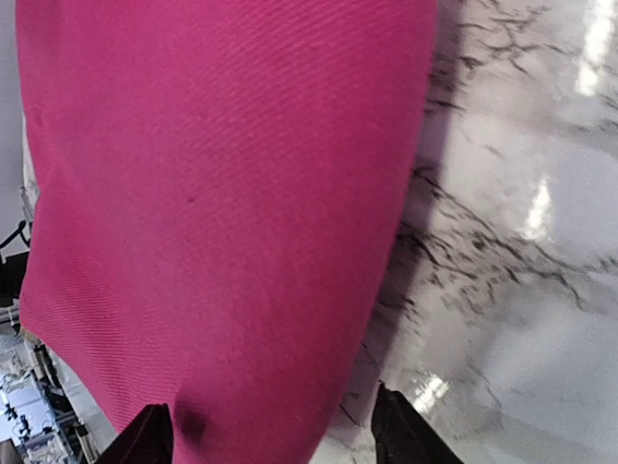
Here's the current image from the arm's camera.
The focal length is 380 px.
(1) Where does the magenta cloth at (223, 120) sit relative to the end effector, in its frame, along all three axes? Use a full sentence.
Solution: It's 1 cm to the left, 8 cm up and 2 cm forward.
